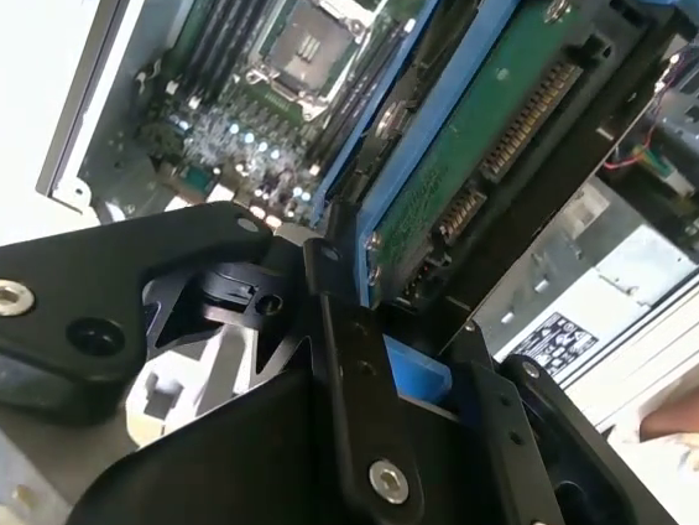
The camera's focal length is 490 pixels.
Q1. In this picture, how far from the camera is pixel (158, 516)? Roughly is fine. Tell me briefly.
A1. Somewhere near 53 millimetres.

Q2. how far apart pixel (158, 516) and pixel (617, 274)
Roughly is fine. Tell me briefly.
A2. The distance is about 362 millimetres.

Q3. From pixel (330, 448), how far is pixel (197, 323)? Roughly is fine. Tell me briefly.
A3. approx 45 millimetres

Q4. Not the pixel distance, the real one: how far is pixel (246, 450) from pixel (224, 8)? Roughly is fine. Tell me briefly.
A4. It comes to 405 millimetres.

